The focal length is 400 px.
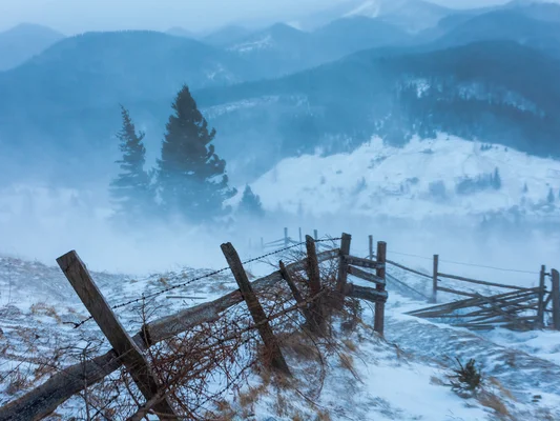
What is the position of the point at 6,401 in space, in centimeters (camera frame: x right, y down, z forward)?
(-261, 183, 385)

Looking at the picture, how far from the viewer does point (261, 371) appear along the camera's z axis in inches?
203

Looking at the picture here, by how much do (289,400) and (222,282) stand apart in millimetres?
7546

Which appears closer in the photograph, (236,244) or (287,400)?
(287,400)

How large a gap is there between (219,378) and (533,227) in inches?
2152

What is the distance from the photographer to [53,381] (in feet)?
9.41

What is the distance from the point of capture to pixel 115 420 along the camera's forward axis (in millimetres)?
3659

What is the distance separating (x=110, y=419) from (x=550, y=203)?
6227cm

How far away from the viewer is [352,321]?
794cm

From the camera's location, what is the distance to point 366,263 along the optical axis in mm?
8131

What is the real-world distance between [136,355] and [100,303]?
508mm

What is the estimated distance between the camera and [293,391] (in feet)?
17.0

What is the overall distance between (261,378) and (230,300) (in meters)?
1.18

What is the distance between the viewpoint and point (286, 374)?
212 inches

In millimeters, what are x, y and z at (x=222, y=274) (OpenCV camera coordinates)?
(-2159, 2380, 14931)

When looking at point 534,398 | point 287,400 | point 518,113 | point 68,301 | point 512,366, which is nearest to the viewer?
point 287,400

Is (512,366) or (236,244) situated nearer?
(512,366)

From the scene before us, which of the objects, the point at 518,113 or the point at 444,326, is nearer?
the point at 444,326

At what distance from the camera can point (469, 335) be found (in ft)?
37.3

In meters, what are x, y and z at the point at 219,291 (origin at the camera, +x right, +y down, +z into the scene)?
(-1.71, 2.26, 11.21)

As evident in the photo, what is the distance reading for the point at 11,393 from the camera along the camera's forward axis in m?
4.01

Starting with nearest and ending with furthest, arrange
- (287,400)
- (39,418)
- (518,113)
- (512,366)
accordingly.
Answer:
(39,418) < (287,400) < (512,366) < (518,113)

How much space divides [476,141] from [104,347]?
2824 inches
